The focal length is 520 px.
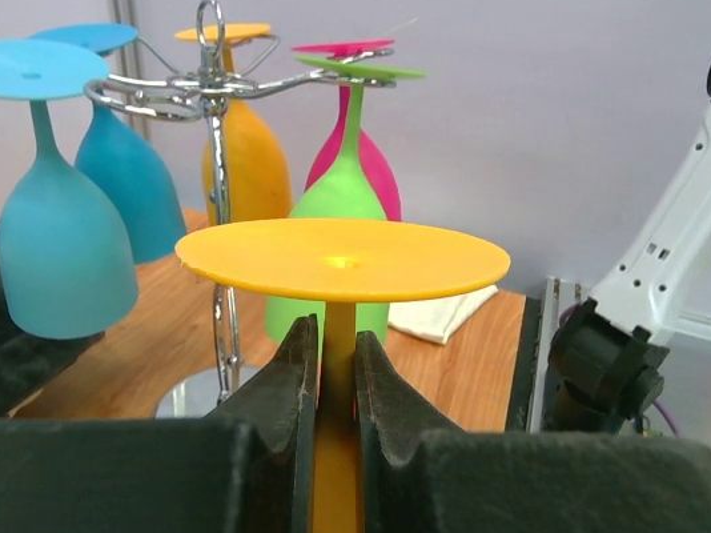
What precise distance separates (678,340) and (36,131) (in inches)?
29.56

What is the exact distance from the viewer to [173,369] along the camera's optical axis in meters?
0.555

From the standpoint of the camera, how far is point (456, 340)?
0.643 m

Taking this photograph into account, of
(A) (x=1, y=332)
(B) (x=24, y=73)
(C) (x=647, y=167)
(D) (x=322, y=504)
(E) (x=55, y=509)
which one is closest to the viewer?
(E) (x=55, y=509)

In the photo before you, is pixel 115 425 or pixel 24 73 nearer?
pixel 115 425

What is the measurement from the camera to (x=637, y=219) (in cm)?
71.0

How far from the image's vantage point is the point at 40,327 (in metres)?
0.329

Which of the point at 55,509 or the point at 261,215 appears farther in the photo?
the point at 261,215

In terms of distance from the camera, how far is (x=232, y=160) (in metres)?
0.416

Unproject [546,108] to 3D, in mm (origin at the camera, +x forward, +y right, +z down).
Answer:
(685, 249, -206)

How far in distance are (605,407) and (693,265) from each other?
13.7 cm

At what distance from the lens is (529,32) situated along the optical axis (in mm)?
650

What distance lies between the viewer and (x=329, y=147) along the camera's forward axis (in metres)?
0.399

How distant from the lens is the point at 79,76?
270 millimetres

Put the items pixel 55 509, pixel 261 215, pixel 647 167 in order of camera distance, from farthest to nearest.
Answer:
pixel 647 167, pixel 261 215, pixel 55 509

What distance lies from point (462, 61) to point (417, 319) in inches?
13.59

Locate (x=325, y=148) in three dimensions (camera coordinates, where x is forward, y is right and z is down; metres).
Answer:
(0.402, -0.023, -0.091)

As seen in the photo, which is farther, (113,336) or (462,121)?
(462,121)

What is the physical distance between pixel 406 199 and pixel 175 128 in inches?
16.90

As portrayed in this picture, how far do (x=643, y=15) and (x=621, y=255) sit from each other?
308 mm

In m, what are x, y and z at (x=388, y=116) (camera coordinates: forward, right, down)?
(0.761, 0.047, -0.218)

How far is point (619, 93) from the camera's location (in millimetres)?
649

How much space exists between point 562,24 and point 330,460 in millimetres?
668
